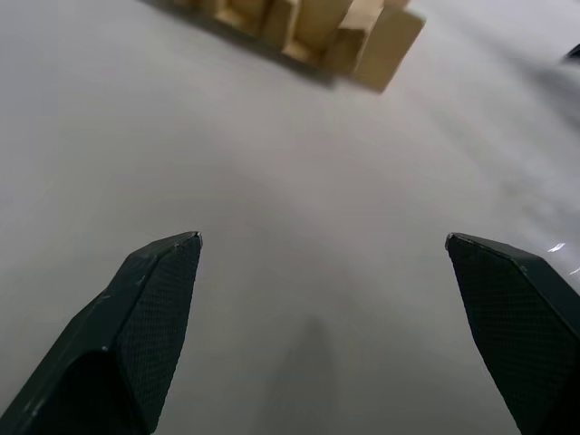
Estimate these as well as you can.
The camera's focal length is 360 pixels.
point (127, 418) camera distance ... 62 mm
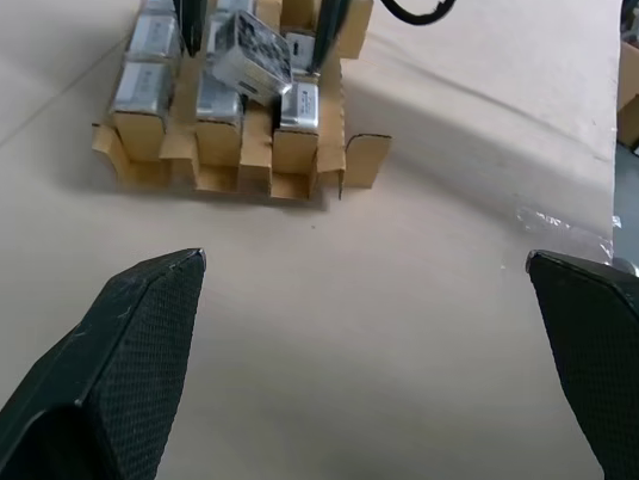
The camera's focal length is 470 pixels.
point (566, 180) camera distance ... 350 mm
